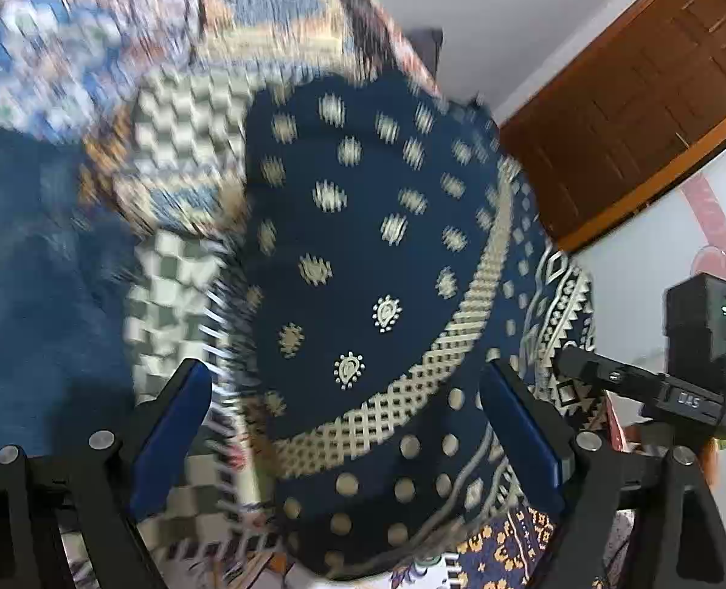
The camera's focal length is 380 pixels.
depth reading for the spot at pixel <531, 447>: 7.8 cm
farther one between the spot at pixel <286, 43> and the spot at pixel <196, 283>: The spot at pixel <286, 43>
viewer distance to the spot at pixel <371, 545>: 11.3 cm
